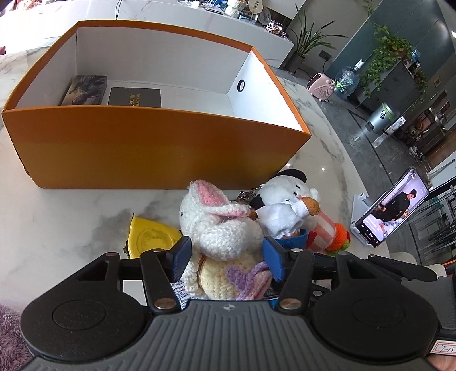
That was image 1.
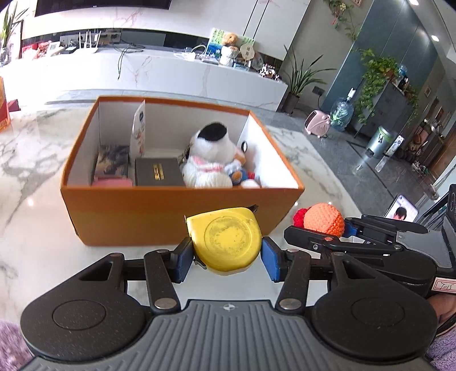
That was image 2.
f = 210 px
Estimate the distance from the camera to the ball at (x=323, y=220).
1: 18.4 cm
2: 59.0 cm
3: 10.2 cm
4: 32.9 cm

1: 18.4 cm

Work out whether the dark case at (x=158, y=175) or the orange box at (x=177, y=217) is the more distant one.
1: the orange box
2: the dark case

2: the dark case

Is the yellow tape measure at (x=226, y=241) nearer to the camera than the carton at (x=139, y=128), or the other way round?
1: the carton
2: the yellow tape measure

2: the yellow tape measure

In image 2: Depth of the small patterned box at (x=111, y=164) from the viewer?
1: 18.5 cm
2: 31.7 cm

2: 31.7 cm

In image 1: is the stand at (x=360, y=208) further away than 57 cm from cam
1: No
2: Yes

1: No

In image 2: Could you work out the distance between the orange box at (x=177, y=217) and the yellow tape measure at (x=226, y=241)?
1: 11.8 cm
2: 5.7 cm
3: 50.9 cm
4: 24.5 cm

1: 11.8 cm

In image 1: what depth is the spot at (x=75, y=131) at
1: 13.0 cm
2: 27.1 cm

1: 13.0 cm

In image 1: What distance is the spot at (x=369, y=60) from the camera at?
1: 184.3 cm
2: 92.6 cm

1: 184.3 cm

